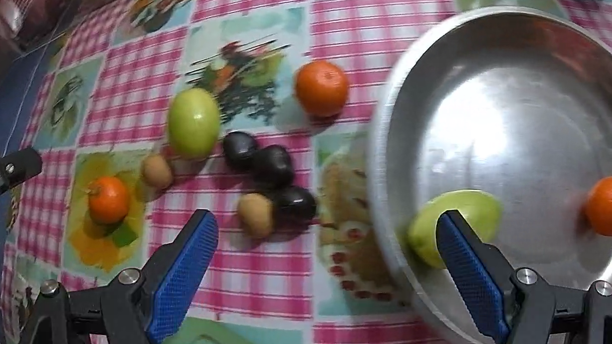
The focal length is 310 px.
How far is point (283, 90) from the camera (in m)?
0.220
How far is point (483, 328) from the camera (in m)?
0.063
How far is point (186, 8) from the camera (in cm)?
28.5
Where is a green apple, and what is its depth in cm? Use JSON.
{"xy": [193, 123], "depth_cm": 18.4}
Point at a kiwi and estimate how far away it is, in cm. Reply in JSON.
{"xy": [255, 214], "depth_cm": 16.6}
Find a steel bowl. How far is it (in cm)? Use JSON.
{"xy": [517, 97], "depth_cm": 18.8}
